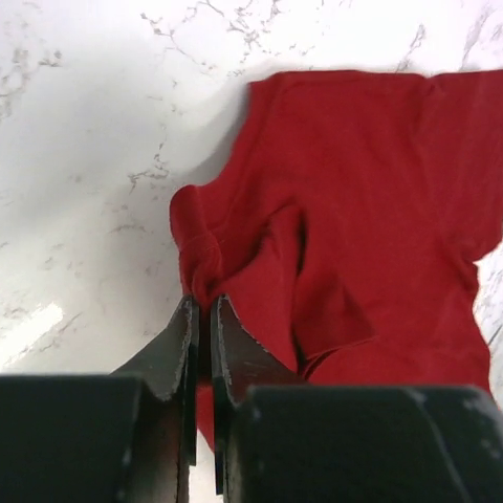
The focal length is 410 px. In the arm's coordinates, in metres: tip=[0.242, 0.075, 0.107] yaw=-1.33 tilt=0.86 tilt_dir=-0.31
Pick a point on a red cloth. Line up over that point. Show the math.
Red cloth: at (349, 214)
Spot straight below the gripper: (114, 259)
Gap right in the picture ≈ 0.187 m
Gap up in the picture ≈ 0.018 m
Picture right, in the arm's axes = (cos(yaw), sin(yaw)) = (cos(-1.33), sin(-1.33)) = (0.238, -0.971)
Picture up, in the arm's axes = (-sin(yaw), cos(yaw)) = (0.971, 0.238)
Move = gap right × picture right + gap up × picture up = 0.187 × (0.238, -0.971) + 0.018 × (0.971, 0.238) = (0.062, -0.177) m
Goal = tip + move = (0.242, 0.075) + (0.062, -0.177) = (0.304, -0.102) m
Distance to move = √(0.062² + (-0.177)²) = 0.188 m
Already lined up (within 0.02 m)? 0.188 ≥ 0.02, so no
